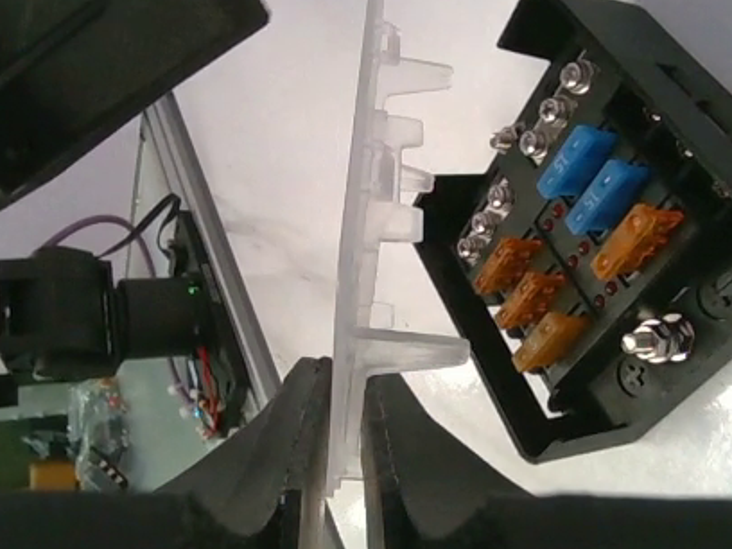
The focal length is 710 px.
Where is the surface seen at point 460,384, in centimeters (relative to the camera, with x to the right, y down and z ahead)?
(3.4, 4.0, 25.7)

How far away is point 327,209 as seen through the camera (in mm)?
356

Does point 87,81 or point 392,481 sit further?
point 87,81

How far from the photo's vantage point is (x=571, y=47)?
17.9 centimetres

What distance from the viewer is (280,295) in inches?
16.56

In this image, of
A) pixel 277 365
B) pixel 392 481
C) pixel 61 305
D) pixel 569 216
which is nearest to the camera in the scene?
pixel 392 481

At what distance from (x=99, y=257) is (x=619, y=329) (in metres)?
0.438

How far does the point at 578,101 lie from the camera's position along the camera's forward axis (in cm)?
17.1

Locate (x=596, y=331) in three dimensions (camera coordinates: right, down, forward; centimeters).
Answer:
(5.4, 1.3, 16.6)

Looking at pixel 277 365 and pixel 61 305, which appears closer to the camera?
pixel 277 365

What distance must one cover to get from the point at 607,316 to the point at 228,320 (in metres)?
0.376

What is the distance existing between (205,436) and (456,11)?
407 mm

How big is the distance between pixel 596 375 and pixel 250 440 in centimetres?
11.1

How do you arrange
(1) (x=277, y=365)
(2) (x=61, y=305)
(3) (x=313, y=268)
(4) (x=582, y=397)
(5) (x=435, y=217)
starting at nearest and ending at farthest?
(4) (x=582, y=397) → (5) (x=435, y=217) → (3) (x=313, y=268) → (1) (x=277, y=365) → (2) (x=61, y=305)

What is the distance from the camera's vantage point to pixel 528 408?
18.3cm

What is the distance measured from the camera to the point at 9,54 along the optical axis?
159 mm

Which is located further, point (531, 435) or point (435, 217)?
point (435, 217)

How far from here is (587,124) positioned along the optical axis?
0.550 feet

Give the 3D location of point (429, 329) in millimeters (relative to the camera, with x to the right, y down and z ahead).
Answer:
(25, 21, 275)

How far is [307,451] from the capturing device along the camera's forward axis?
3.66 inches

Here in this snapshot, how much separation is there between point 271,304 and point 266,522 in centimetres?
37.7

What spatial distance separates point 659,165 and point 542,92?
0.050 meters

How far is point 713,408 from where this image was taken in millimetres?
166
